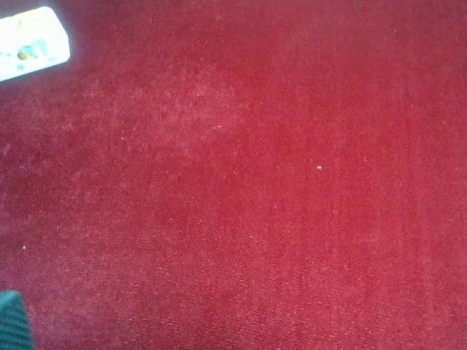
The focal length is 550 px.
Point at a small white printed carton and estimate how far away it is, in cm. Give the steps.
Position in the image: (29, 45)
Edge pixels: (18, 14), (35, 70)
Apparent span = √((35 − 18)² + (70 − 14)²) = 59 px
Real span ≈ 5.7 cm
Depth = focal length × real span ÷ apparent span = 550 × 5.7 ÷ 59 = 53.1 cm
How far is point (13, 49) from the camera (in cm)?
53.1
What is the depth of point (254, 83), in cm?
50.3
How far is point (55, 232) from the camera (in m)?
0.43
